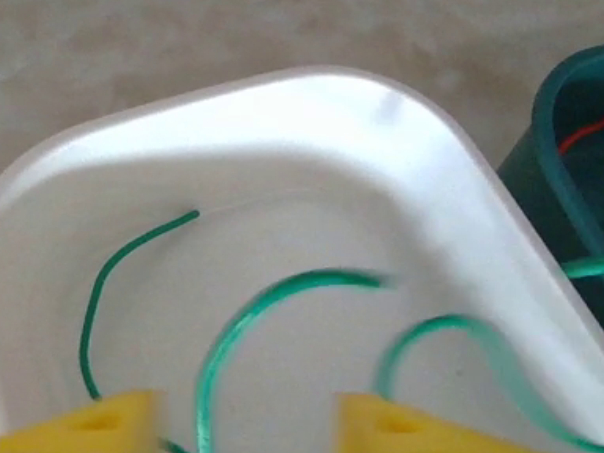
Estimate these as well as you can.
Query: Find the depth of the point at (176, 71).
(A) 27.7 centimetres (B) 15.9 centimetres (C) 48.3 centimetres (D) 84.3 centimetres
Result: A
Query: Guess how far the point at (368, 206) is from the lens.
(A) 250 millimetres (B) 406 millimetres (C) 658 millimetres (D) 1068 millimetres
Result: A
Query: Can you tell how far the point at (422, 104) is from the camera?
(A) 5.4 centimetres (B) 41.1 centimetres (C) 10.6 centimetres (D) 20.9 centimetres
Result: D
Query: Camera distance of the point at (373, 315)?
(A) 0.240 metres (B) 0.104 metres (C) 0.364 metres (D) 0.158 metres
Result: A
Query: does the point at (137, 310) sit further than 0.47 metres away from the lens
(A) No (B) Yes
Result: A
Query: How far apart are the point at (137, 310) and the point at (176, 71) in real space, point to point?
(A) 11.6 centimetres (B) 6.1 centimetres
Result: A
